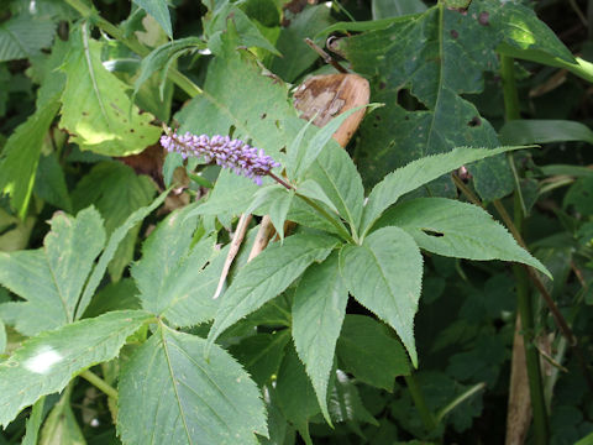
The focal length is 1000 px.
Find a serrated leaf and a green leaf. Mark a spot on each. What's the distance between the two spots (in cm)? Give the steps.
Serrated leaf: pixel (458, 231), depth ≈ 58.1 cm
Green leaf: pixel (319, 323), depth ≈ 56.5 cm
Offset across the image ≈ 9.6 cm
Depth offset = 58.1 - 56.5 = 1.6 cm
Total distance = √(offset across the image² + depth offset²) = √(9.6² + 1.6²) = 9.7 cm
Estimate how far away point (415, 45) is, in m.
0.74
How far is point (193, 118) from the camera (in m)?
0.79
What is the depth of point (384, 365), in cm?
71.8
